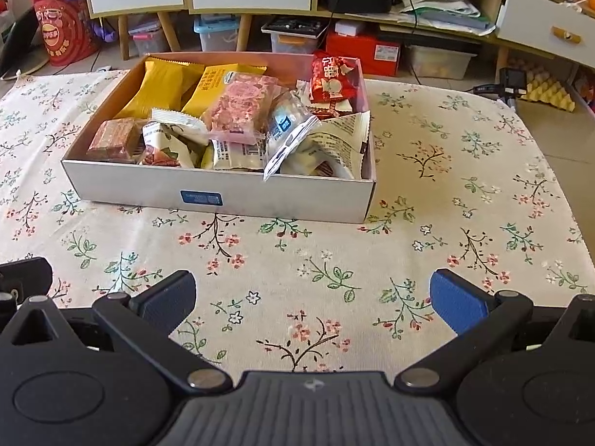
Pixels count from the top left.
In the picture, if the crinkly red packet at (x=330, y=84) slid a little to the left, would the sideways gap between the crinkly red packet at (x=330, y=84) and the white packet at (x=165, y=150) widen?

no

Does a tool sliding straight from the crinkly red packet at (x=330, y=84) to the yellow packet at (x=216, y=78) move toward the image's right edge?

no

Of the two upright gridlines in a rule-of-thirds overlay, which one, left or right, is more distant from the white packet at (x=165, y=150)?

right

